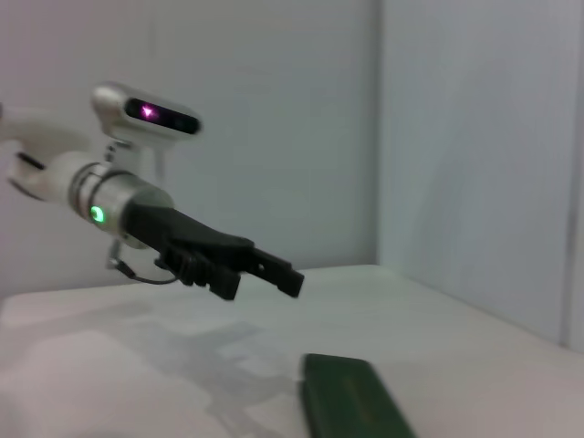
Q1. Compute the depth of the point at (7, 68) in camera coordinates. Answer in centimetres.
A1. 69.5 centimetres

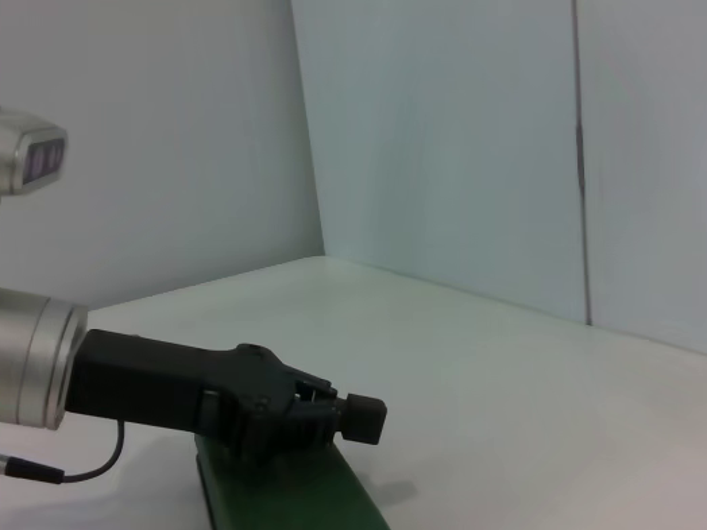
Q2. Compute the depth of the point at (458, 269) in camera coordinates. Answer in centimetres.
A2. 74.5 centimetres

